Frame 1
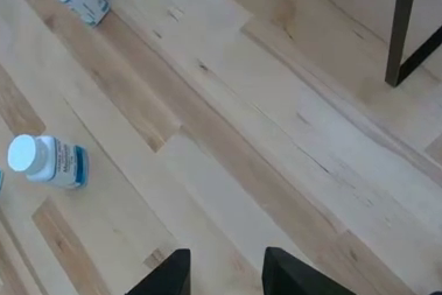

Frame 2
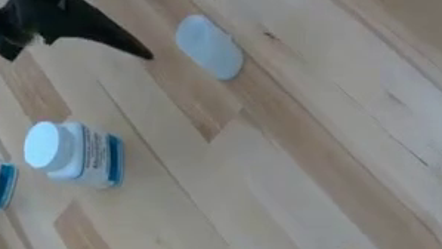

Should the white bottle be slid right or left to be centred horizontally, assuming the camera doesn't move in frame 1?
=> right
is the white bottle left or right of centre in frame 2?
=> left
